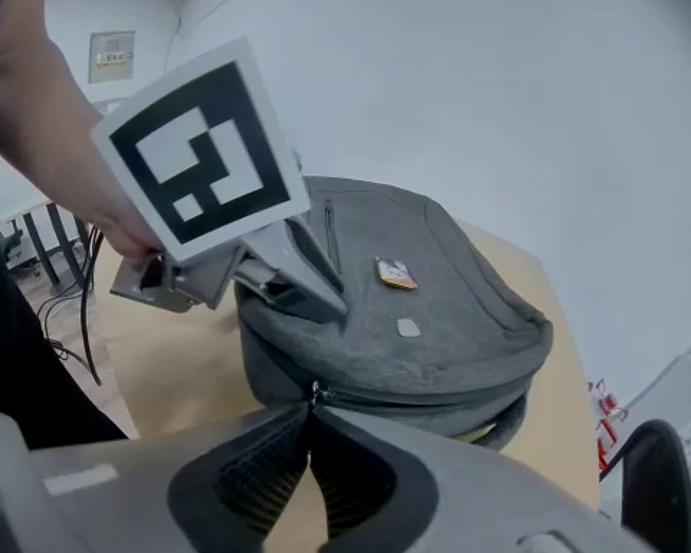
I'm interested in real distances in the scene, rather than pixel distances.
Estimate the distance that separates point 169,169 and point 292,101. 52.2 in.
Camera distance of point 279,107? 41.5 in.
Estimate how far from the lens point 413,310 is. 8.1 in.
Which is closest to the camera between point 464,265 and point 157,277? Point 157,277.
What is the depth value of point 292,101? 39.4 in.
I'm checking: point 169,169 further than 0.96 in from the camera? Yes.
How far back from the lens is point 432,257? 11.5 in.
